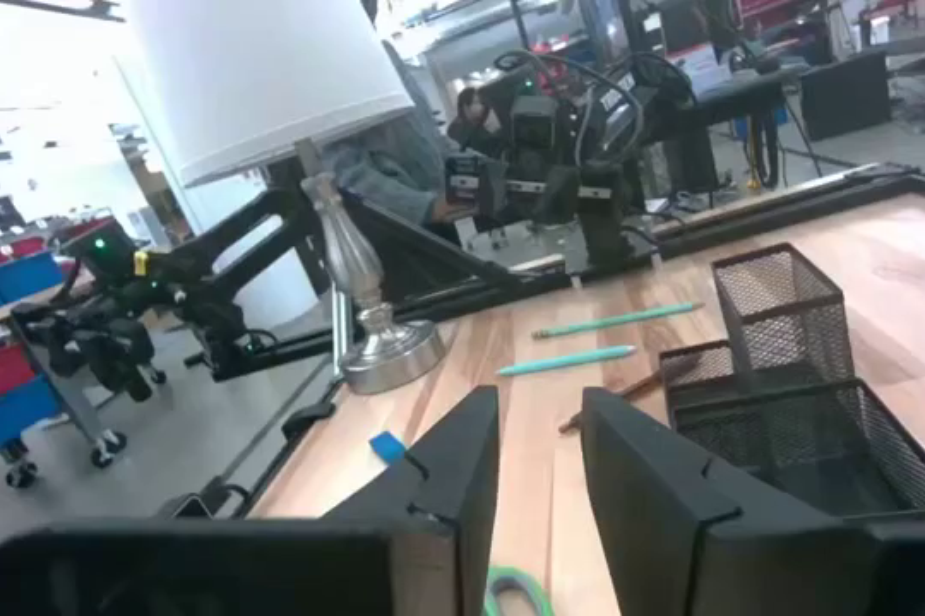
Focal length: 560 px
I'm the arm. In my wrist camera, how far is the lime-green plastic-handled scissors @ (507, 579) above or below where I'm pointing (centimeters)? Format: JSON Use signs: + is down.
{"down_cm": 20.1}
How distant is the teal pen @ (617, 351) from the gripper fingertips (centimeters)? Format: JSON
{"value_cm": 44.3}
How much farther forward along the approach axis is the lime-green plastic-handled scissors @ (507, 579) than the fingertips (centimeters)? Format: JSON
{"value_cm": 14.9}
